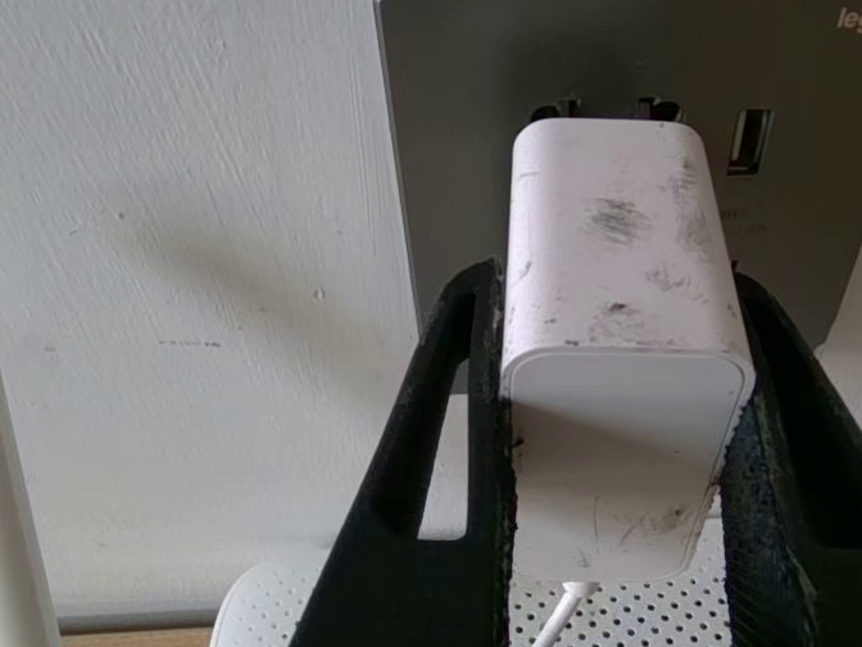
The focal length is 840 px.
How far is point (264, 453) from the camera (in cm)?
20.5
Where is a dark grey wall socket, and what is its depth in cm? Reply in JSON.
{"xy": [767, 51], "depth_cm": 13.1}
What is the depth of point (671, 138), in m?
0.121
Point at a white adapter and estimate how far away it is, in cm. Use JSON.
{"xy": [625, 338], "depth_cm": 9.6}
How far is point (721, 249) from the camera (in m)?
0.109
